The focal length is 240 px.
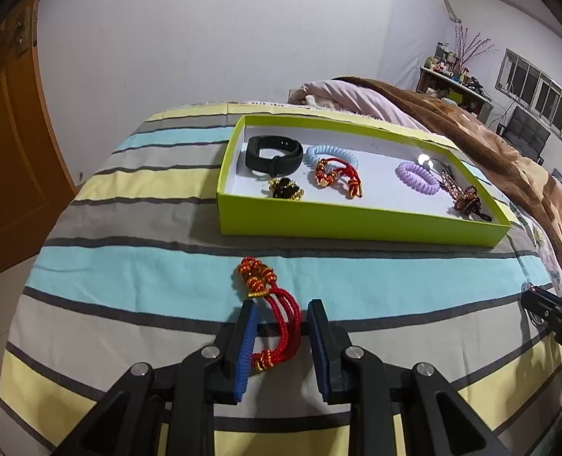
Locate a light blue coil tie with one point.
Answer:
[331, 154]

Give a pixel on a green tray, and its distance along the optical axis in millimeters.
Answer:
(362, 222), 148 millimeters

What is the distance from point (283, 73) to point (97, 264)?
1.37m

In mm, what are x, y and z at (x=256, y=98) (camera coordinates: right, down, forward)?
(-133, -727, 1184)

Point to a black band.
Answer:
(273,156)

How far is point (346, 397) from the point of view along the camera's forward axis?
0.06 meters

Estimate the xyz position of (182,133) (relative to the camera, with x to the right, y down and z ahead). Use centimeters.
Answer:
(-12.6, -12.3, 26.9)

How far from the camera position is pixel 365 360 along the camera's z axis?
0.225ft

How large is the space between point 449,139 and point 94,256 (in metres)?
0.78

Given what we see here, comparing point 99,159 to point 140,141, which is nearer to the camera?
point 140,141

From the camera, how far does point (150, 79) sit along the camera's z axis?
0.81 m

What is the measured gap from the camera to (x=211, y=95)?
1039mm

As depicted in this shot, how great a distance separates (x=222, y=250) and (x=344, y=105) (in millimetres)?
585

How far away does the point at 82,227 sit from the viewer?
149 millimetres

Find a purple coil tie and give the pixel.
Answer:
(416, 177)

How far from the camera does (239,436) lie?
0.247 ft

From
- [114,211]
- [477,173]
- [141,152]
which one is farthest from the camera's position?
[477,173]

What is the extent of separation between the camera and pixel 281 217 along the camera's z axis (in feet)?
0.48

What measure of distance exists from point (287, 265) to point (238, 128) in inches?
5.83

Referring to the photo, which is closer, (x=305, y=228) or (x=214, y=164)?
(x=305, y=228)

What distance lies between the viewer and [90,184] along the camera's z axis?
190 mm

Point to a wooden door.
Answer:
(10, 154)

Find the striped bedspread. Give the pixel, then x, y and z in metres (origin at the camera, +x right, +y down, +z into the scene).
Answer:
(130,212), at (-0.121, -0.015, 0.164)
